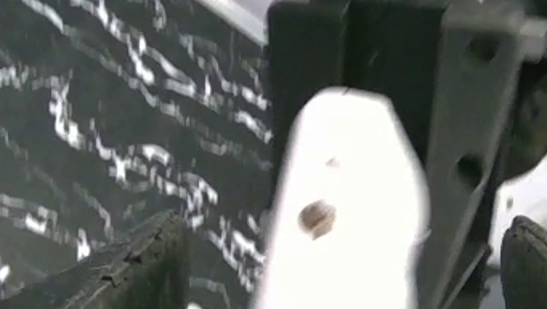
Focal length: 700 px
<question>Which object lies further away from the lens, the spot at (379, 76) or the spot at (69, 223)?</question>
<answer>the spot at (69, 223)</answer>
<question>Which object lies further away from the lens, the spot at (199, 172) or the spot at (148, 253)?</question>
<answer>the spot at (199, 172)</answer>
<question>Which object lies further away from the lens, the spot at (259, 45) or the spot at (92, 231)?</question>
<answer>the spot at (259, 45)</answer>
<question>Camera distance of the spot at (148, 202)? Report lengths in centimeters.</question>
<answer>59.4 cm</answer>
<question>If you stretched a string from the spot at (379, 76) straight to the spot at (199, 172), how long would it be? Report lengths in centimeters.</question>
<answer>44.7 cm</answer>
